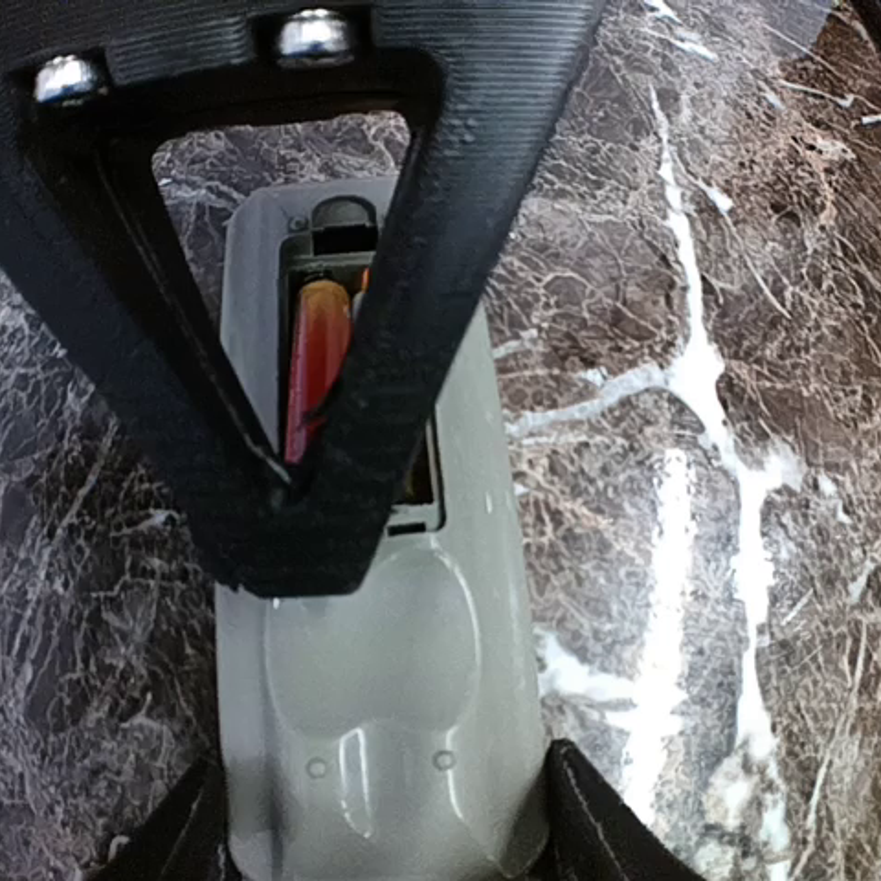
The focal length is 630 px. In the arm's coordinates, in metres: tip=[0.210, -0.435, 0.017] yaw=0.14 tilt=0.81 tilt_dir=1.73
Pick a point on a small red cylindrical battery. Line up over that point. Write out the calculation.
Small red cylindrical battery: at (323, 301)
Where the gripper would land: (391, 777)
Offset right in the image ≈ -0.009 m
Offset up in the image ≈ 0.077 m
Image right, in the arm's axes = (cos(yaw), sin(yaw)) = (cos(0.14), sin(0.14)) = (0.990, 0.140)
Image up, in the arm's axes = (-sin(yaw), cos(yaw)) = (-0.140, 0.990)
Move = offset right · image right + offset up · image up = -0.009 · (0.990, 0.140) + 0.077 · (-0.140, 0.990) = (-0.020, 0.075) m
New position = tip + move = (0.210, -0.435) + (-0.020, 0.075) = (0.190, -0.360) m
Distance to move = √((-0.020)² + 0.075²) = 0.078 m
Lined up before moving (within 0.02 m)? 0.078 ≥ 0.02, so no
